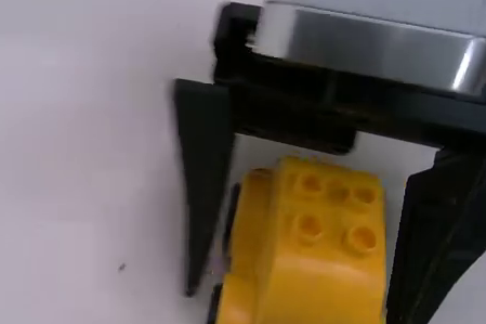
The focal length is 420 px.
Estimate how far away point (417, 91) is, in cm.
12.3
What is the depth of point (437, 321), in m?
0.172
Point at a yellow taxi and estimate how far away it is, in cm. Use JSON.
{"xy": [319, 296], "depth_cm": 12.0}
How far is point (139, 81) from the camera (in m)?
0.244
